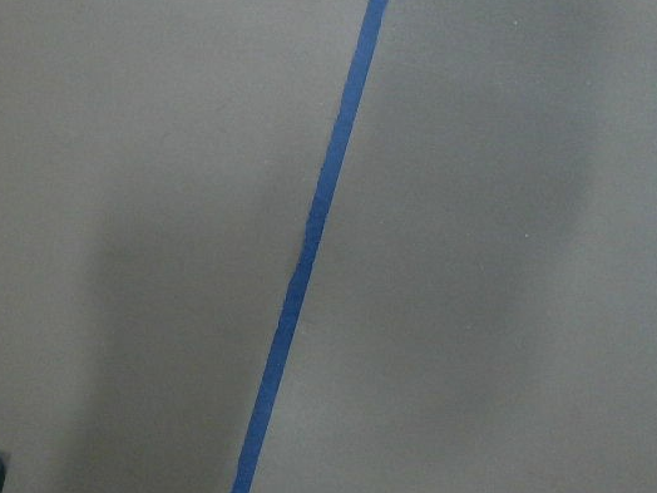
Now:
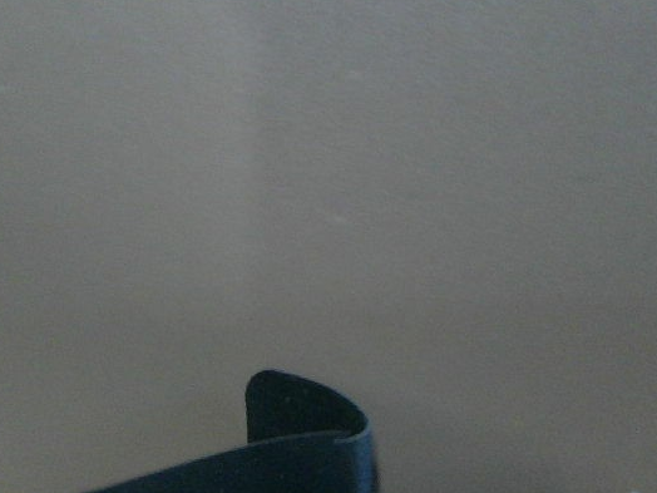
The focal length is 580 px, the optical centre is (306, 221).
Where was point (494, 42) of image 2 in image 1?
[41, 282]
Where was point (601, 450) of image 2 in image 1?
[24, 482]
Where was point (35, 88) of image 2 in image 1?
out of view
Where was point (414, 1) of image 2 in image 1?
[14, 250]
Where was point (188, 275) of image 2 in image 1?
out of view
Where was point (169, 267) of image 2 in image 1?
out of view
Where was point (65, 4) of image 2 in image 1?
out of view
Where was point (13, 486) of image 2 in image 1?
out of view
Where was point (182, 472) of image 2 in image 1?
on the gripper
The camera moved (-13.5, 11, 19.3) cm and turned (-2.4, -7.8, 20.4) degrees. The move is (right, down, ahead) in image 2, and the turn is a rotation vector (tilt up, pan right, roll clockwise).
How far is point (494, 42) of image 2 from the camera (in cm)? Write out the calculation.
In image 1: (41, 282)
Lens distortion: small
Corrected for the turn = (41, 282) rotated by (2.4, 7.8, -20.4) degrees = (162, 326)
Shift in x = 162 - 494 = -332 px
Pixels from centre = 162 - 306 = -144 px
Depth = (focal length * move right - pixels from centre * move ahead) / shift = (580 * (-13.5) - (-144) * 19.3) / (-332) = (-7830 - (-2779.2)) / (-332) = -5050.8 / (-332) = 15.2 cm
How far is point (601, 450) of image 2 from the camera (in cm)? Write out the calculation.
In image 1: (24, 482)
Lens distortion: small
Corrected for the turn = (24, 482) rotated by (2.4, 7.8, -20.4) degrees = (214, 506)
Shift in x = 214 - 601 = -387 px
Pixels from centre = 214 - 306 = -92 px
Depth = (focal length * move right - pixels from centre * move ahead) / shift = (580 * (-13.5) - (-92) * 19.3) / (-387) = (-7830 - (-1775.6)) / (-387) = -6054.4 / (-387) = 15.6 cm
